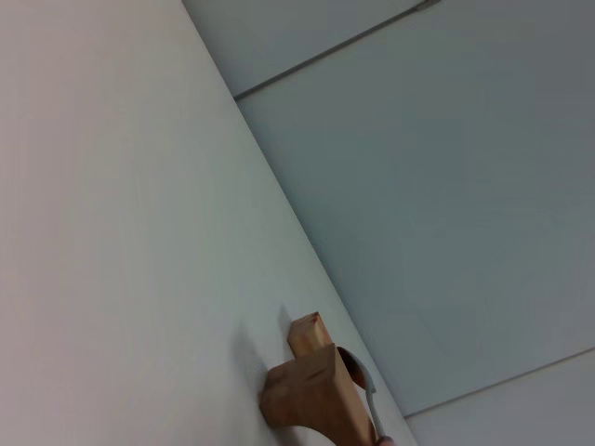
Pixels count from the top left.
Question: which one is more distant pixel (300, 37) or pixel (209, 133)
Answer: pixel (300, 37)

Question: Given pixel (371, 364) and pixel (155, 45), return the one farther from the camera.
Answer: pixel (371, 364)

Question: Distance from camera: which is greater, pixel (233, 406) or pixel (470, 235)?
Answer: pixel (470, 235)

Question: Tell me how far into the scene pixel (390, 232) sits, measured from the camera. (Unit: centimeters)
Answer: 52.9 centimeters

